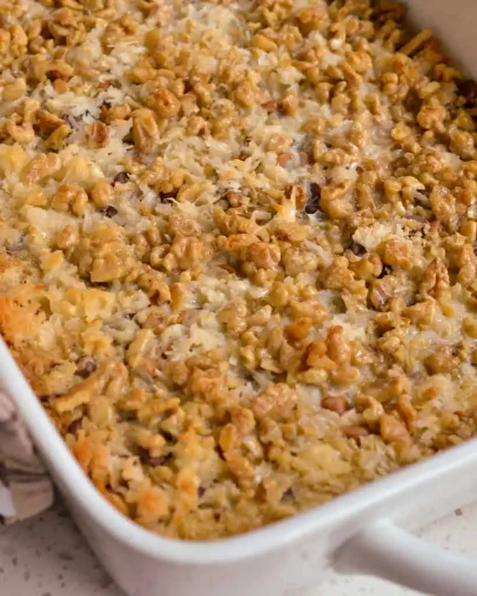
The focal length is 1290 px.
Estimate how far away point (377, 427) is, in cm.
45.0
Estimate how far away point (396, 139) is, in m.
0.55
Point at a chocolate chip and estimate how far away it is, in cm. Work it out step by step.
Position in the image: (151, 460)
Edges: (137, 454), (170, 461)
Span in pixels = sqrt((170 - 137)^2 + (461 - 454)^2) = 34 px
Physical span ≈ 1.1 cm
Distance = focal length * physical span / span in pixels = 1290 * 1.1 / 34 = 41.7 cm
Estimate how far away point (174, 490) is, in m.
0.42
